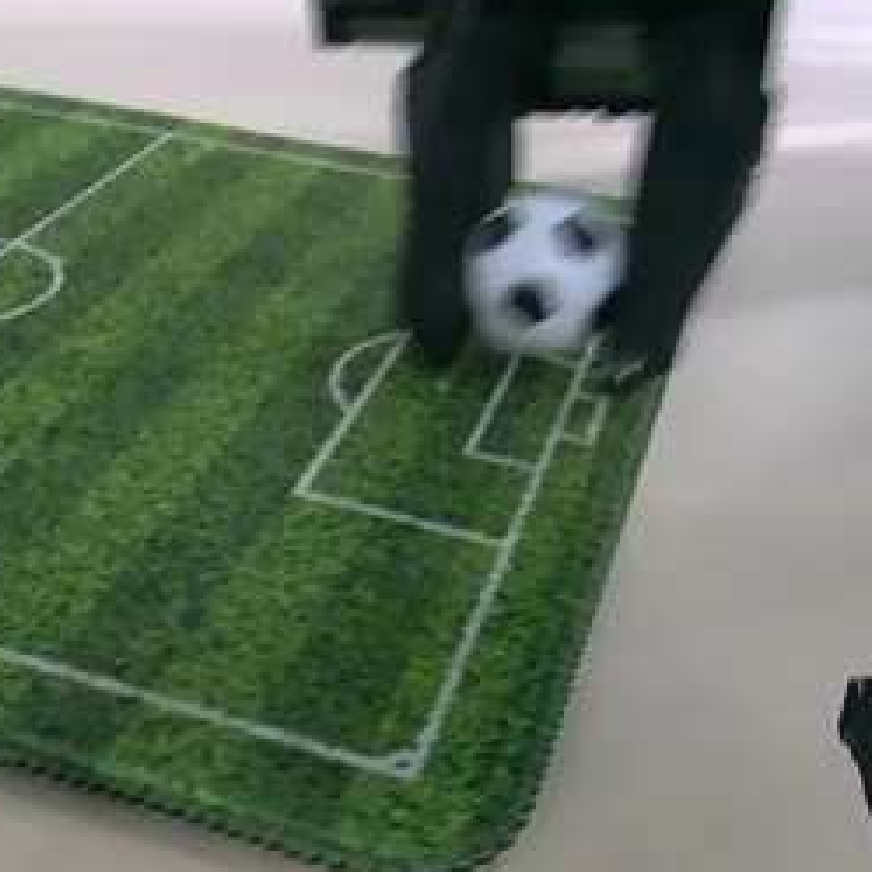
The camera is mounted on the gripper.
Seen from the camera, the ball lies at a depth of 21.0 cm.
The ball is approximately 2.4 cm in width.
